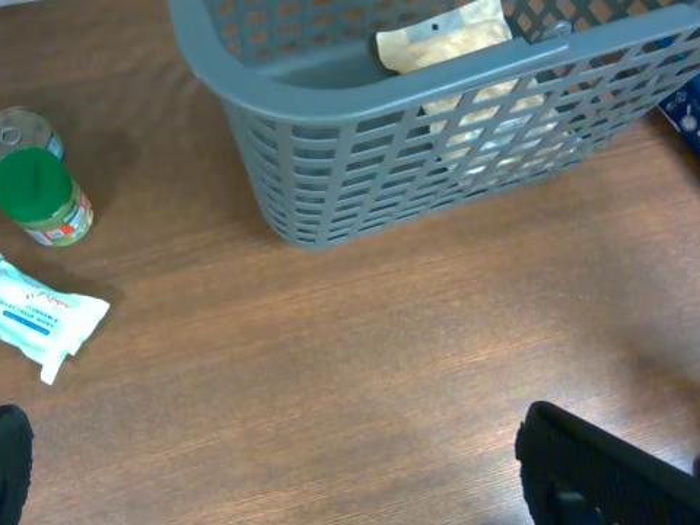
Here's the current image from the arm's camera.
Q: Would a 0.7 metres advance of the TCP along its approach vector fall short of the container at (35, 191)?
A: no
Q: distance left right from fingers to the container at (35, 191), in m?
A: Best guess: 0.226 metres to the left.
